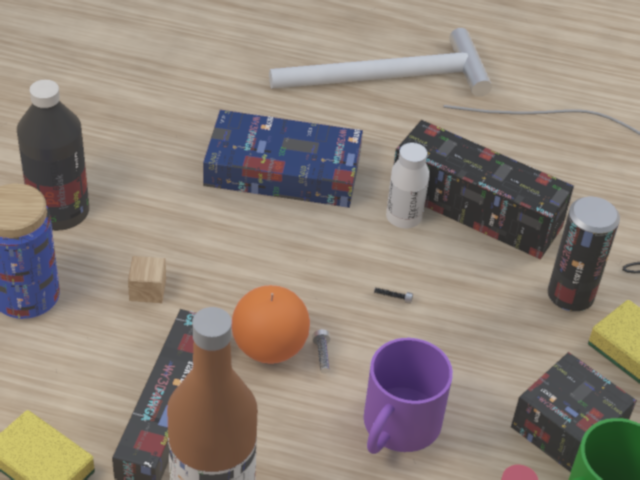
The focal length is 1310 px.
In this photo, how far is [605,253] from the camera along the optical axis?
137.9cm

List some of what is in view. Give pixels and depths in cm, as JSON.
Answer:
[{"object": "box", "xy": [149, 411], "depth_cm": 127.6}, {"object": "cube", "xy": [147, 279], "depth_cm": 139.6}]

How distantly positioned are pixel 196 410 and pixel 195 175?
0.54 m

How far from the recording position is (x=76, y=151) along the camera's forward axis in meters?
1.42

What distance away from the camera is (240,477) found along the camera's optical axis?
3.685 ft

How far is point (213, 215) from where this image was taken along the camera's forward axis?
1517 millimetres

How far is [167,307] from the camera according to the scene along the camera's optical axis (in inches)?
55.80

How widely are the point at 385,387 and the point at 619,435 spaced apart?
0.24 metres

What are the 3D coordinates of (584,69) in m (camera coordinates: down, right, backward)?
(-0.226, 0.351, -1.742)

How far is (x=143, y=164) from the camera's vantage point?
5.146 ft

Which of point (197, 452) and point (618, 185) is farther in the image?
point (618, 185)

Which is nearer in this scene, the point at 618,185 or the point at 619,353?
the point at 619,353

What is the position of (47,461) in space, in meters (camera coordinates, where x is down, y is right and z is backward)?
(0.210, -0.258, -1.243)

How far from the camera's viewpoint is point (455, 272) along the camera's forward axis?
4.844ft

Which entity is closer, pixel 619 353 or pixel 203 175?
pixel 619 353

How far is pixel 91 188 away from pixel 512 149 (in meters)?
0.52

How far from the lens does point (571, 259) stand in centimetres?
138.8

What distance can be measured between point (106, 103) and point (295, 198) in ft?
0.94
